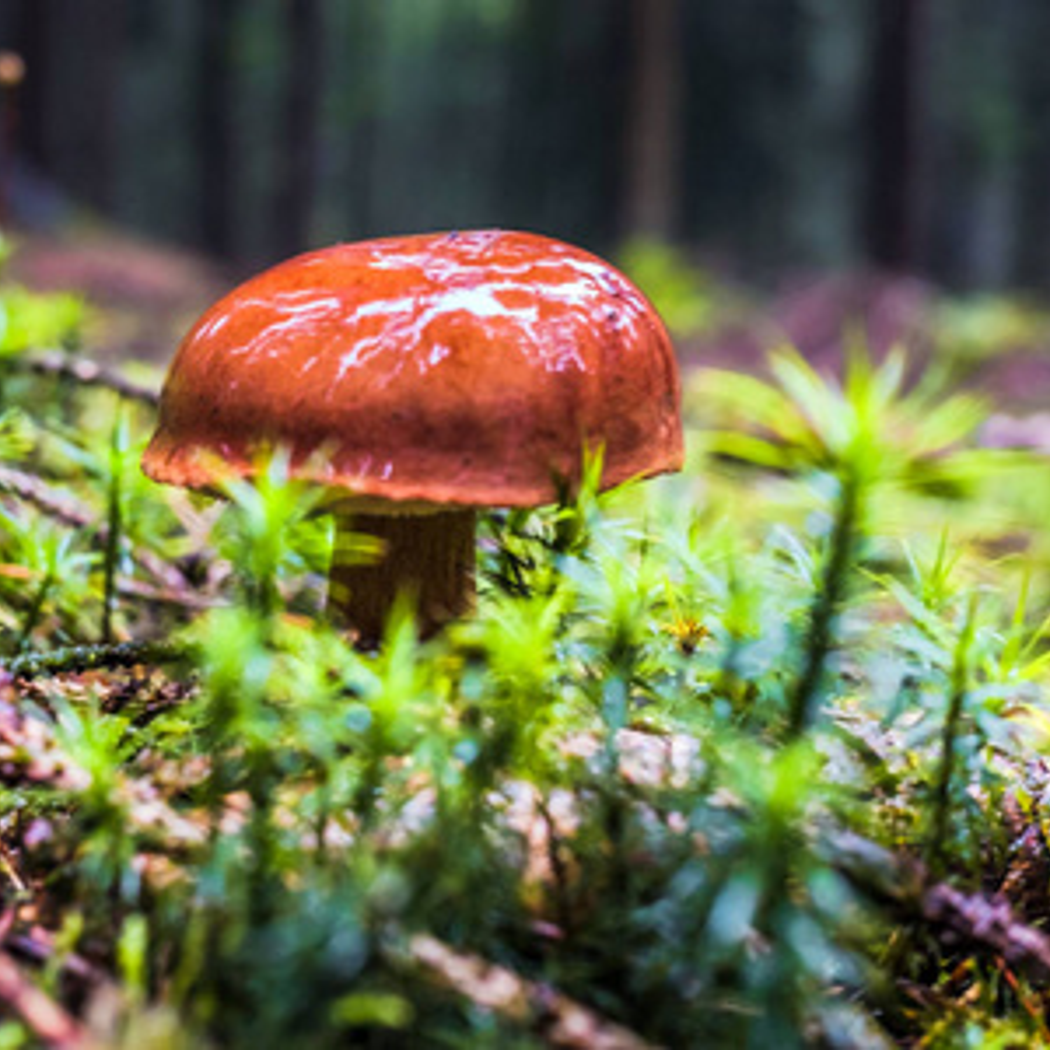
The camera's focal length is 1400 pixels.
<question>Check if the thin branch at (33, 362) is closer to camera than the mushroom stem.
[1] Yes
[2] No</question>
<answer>[2]</answer>
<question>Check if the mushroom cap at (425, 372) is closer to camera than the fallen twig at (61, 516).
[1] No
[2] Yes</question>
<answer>[2]</answer>
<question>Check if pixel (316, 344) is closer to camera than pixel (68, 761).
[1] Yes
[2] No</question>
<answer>[2]</answer>
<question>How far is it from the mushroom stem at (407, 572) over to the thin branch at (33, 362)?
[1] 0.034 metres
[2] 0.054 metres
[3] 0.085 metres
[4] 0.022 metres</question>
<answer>[3]</answer>
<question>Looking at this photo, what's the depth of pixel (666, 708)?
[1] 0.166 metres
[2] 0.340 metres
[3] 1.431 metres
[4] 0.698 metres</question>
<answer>[1]</answer>
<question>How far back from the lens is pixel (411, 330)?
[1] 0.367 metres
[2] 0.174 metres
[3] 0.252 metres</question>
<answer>[2]</answer>
